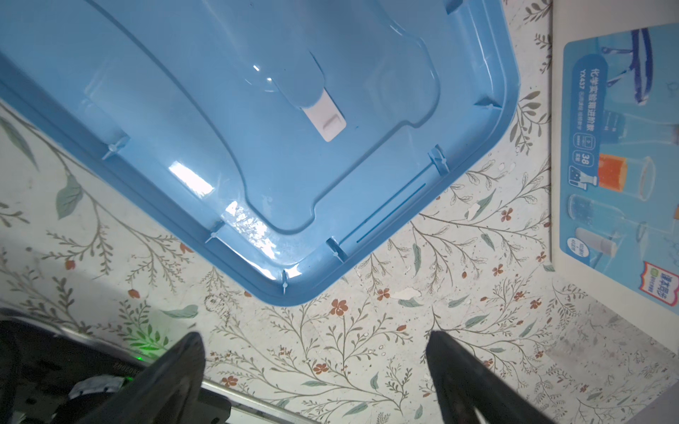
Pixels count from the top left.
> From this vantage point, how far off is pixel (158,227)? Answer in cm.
17.0
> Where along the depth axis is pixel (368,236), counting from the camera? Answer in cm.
19.9
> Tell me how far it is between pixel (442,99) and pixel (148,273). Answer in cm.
25.1
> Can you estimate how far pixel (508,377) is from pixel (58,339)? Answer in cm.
51.3
